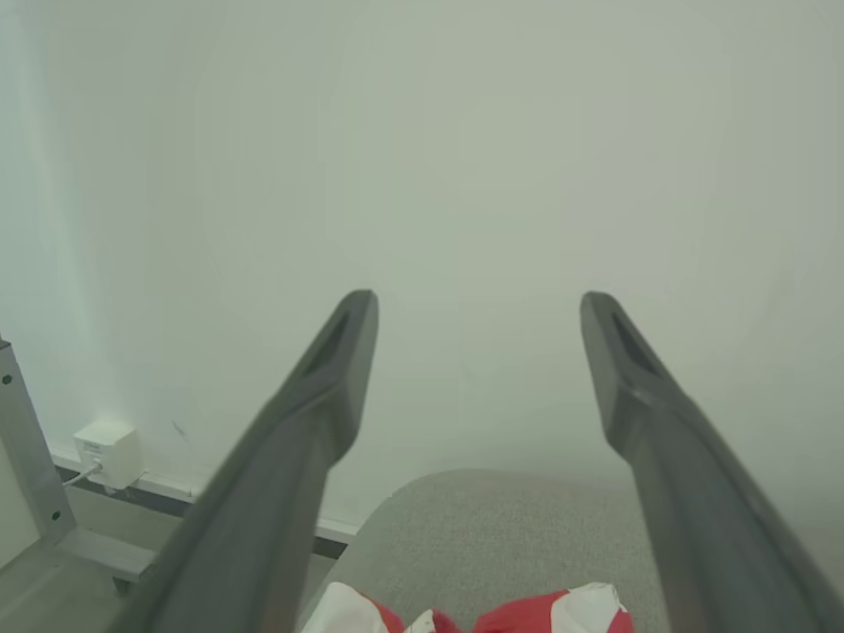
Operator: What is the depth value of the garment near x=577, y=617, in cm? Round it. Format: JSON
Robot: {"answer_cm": 28}
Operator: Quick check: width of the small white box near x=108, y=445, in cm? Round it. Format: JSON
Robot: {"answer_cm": 10}
